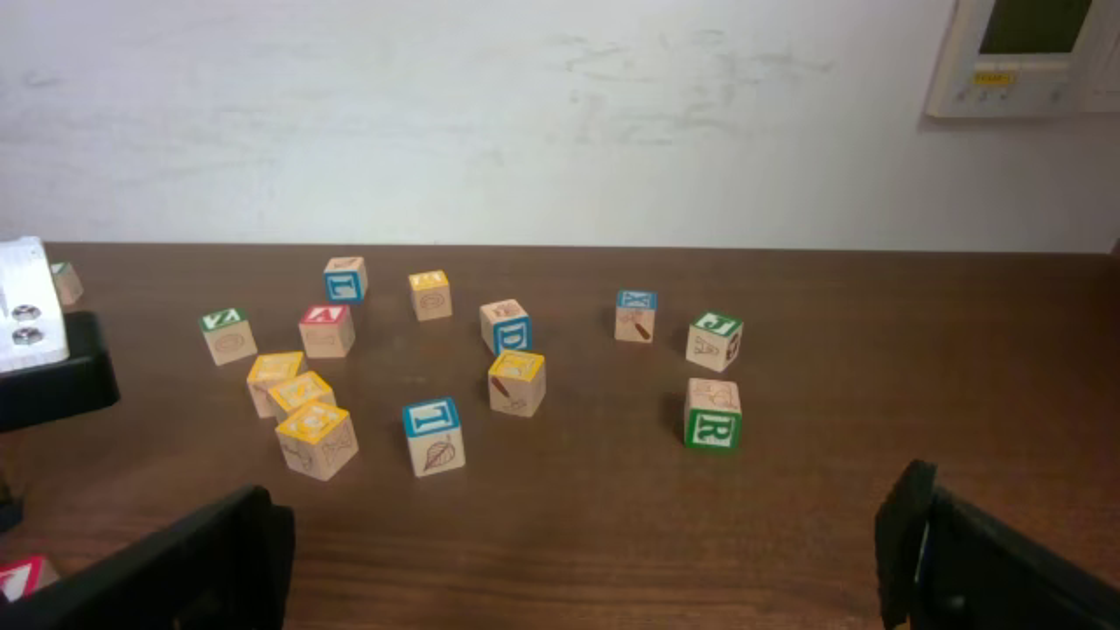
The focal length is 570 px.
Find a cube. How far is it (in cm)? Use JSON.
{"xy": [515, 375], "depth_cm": 36.5}
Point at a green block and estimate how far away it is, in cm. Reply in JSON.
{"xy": [713, 429], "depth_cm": 34.0}
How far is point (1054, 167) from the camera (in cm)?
57.3
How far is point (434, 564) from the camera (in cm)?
27.9
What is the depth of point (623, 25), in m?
0.521
